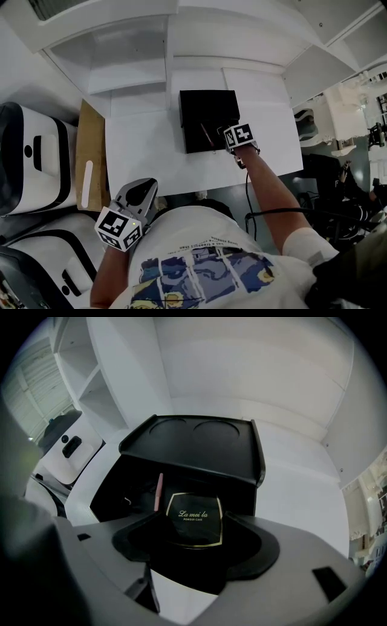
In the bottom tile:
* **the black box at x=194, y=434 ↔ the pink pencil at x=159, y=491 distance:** 4.6 inches
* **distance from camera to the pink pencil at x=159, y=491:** 6.1 inches
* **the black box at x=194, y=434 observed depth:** 6.0 inches
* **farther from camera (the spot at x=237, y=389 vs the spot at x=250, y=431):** the spot at x=237, y=389
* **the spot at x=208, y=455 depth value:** 4.8 inches
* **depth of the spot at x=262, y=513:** 5.0 inches
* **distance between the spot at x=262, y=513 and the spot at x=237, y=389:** 13.9 inches
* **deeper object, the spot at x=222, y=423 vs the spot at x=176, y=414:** the spot at x=176, y=414
